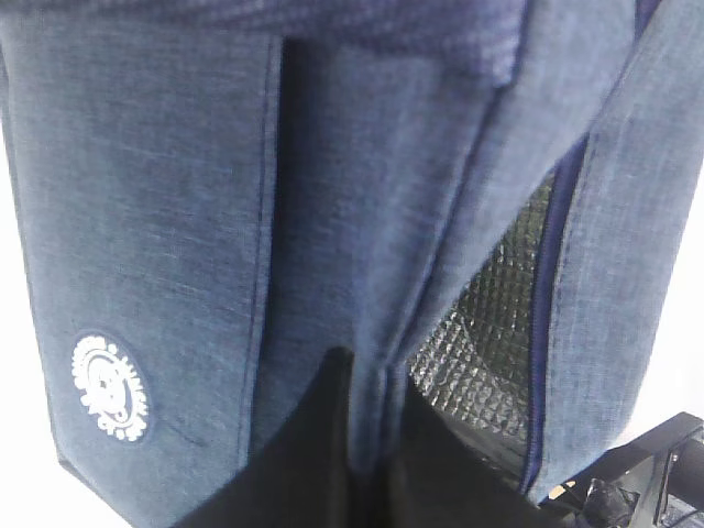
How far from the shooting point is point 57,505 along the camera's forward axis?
0.961 ft

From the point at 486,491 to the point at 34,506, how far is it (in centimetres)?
30.2

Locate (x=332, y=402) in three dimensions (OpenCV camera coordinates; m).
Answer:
(-0.003, 0.027, 0.093)

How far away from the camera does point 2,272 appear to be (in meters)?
0.254

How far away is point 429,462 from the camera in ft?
0.248

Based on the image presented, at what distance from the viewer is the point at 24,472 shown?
0.277m

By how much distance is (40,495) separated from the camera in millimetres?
285

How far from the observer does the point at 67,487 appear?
11.54 inches

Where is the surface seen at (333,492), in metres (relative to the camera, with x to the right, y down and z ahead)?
(-0.002, 0.031, 0.069)

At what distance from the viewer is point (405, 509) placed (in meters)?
0.065

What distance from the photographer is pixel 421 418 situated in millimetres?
88

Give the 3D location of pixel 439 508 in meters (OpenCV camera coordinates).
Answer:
(0.010, 0.031, 0.064)

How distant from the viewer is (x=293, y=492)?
68mm
